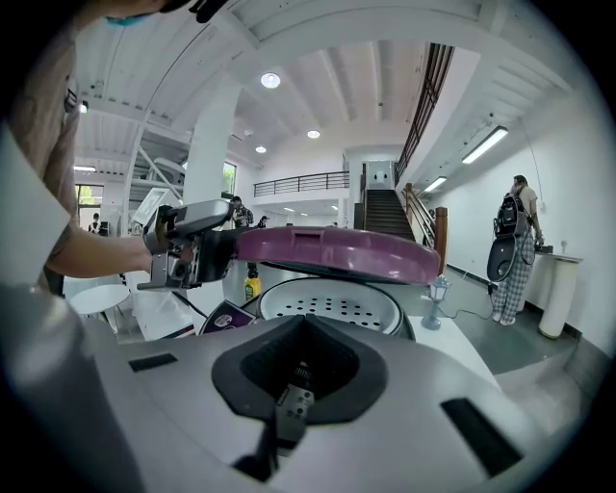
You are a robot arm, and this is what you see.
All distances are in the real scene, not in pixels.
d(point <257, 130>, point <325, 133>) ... 11 ft
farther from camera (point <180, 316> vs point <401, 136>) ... point <401, 136>
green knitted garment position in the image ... no green knitted garment in view
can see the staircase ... yes
